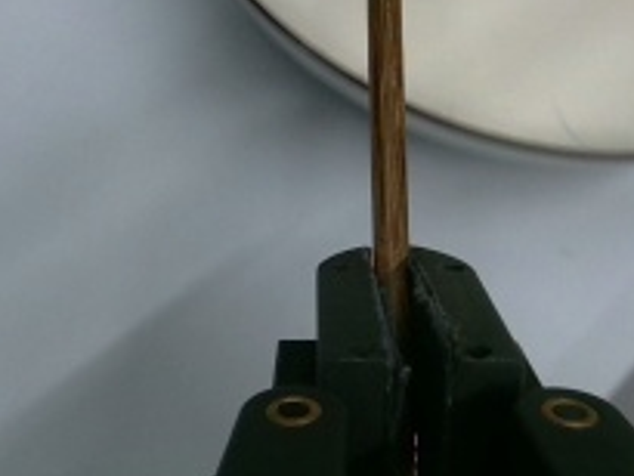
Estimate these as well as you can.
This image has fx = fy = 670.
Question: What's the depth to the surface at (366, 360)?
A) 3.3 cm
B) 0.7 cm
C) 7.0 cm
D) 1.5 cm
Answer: C

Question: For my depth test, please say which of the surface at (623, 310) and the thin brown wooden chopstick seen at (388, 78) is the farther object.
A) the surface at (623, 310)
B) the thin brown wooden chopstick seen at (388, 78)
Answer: A

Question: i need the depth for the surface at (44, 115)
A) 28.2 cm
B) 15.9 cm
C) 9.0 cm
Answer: B

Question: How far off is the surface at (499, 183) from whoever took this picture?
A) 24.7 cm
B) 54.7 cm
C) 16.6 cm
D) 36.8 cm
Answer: C

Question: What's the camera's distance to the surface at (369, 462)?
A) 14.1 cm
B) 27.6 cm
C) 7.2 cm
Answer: C

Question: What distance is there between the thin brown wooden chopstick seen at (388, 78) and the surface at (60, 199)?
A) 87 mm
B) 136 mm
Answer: A

